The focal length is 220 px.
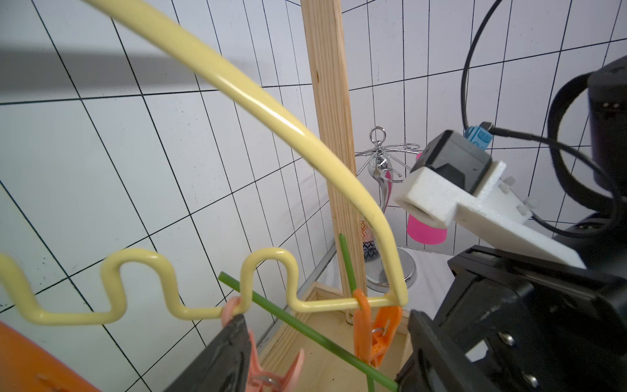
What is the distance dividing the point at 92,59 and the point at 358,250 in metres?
0.40

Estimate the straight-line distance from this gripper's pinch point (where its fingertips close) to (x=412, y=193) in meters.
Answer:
0.07

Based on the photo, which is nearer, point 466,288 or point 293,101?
point 466,288

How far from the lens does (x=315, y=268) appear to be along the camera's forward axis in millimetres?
633

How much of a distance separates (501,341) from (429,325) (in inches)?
2.57

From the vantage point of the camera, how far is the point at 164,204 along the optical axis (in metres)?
0.30

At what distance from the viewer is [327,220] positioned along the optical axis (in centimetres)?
68.9

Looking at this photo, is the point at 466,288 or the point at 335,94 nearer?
the point at 466,288

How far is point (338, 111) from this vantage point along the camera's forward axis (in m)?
0.29

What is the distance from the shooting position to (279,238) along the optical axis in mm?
506

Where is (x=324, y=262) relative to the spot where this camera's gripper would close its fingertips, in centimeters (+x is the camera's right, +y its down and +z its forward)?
(0.1, 13.1, 55.3)

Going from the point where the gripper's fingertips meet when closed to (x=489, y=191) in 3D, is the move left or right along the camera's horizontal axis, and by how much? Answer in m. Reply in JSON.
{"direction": "right", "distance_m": 0.079}

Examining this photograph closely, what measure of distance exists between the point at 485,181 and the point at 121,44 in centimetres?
37.6

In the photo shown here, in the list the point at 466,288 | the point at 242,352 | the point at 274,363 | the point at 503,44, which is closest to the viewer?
the point at 242,352

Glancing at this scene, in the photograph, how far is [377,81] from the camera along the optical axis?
56.8 centimetres

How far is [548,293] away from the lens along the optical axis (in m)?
0.11

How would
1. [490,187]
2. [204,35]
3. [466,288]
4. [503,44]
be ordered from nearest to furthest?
[490,187] → [466,288] → [204,35] → [503,44]

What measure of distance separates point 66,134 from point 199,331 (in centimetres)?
29.5

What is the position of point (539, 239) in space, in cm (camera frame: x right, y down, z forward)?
(9.8, 1.8, 10.0)

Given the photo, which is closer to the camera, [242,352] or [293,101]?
[242,352]

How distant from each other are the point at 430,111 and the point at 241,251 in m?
0.53

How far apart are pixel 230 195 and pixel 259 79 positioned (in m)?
0.22

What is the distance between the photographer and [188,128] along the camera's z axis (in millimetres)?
319

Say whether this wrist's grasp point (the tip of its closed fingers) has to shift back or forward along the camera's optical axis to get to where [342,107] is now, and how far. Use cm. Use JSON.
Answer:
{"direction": "forward", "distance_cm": 18.9}

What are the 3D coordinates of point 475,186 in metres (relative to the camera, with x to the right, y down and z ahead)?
(0.074, -0.005, 0.108)

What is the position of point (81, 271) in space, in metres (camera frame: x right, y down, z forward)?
(-0.262, 0.076, 0.238)

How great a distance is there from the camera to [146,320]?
0.953 ft
